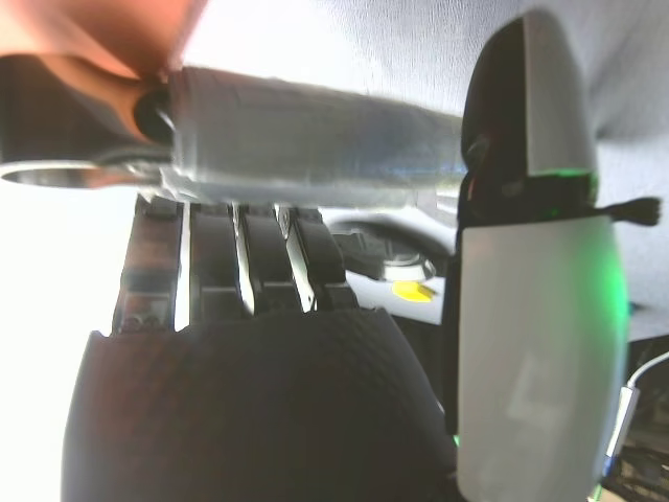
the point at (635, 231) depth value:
0.24 m.
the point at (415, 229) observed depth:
0.33 m.
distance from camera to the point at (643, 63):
0.13 m.
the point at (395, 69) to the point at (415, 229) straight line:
0.18 m.
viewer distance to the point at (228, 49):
0.17 m.
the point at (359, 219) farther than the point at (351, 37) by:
0.18 m.
